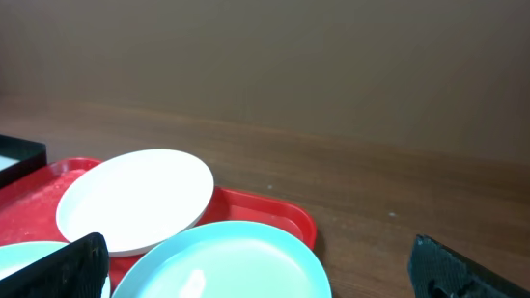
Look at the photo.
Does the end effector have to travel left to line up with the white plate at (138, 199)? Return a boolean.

True

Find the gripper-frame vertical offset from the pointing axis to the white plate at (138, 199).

Down: 18.1 centimeters

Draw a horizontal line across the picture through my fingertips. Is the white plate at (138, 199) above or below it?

Above

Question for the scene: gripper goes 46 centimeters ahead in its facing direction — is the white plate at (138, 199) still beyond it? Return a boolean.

False

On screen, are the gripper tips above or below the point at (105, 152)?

Below

